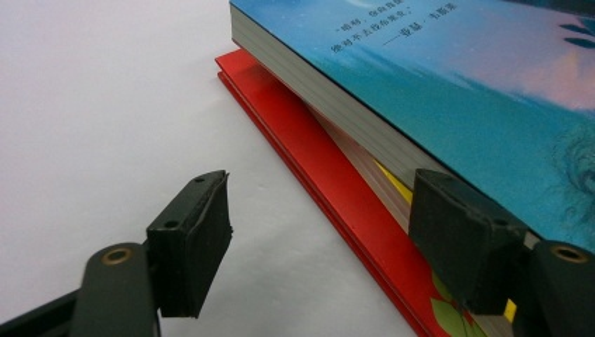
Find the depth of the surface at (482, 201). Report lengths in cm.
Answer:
7.2 cm
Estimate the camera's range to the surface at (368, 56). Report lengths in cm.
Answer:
11.4 cm
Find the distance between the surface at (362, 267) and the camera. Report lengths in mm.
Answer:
121 mm
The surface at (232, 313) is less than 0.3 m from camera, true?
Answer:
yes
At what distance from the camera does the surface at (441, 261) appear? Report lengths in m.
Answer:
0.081 m
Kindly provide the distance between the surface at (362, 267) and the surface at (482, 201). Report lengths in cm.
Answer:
6.2 cm
